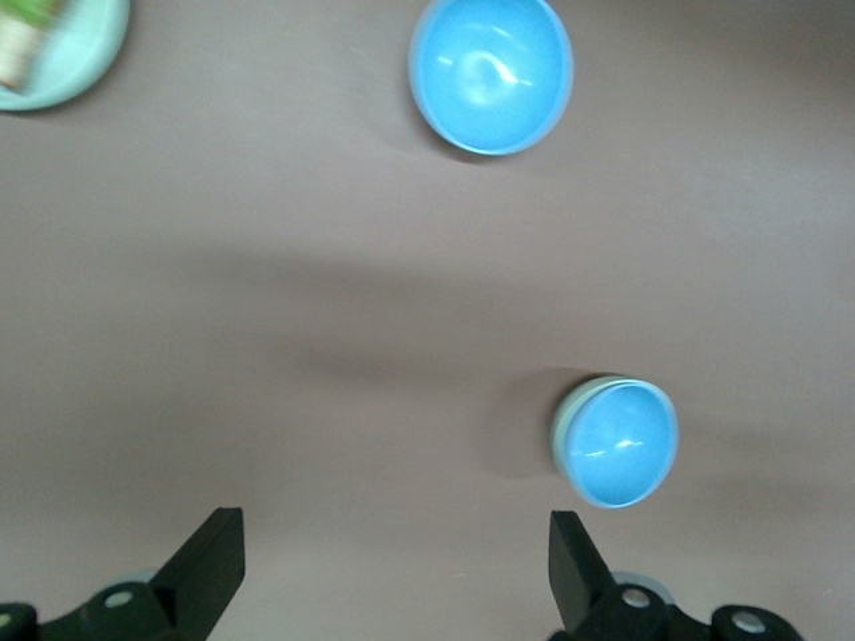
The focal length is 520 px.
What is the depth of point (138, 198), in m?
0.449
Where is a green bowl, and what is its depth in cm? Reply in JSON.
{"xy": [560, 434], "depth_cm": 56.5}
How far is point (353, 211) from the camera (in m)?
0.490
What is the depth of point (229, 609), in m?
0.588
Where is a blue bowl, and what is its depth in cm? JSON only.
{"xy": [617, 445], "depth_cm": 59.6}
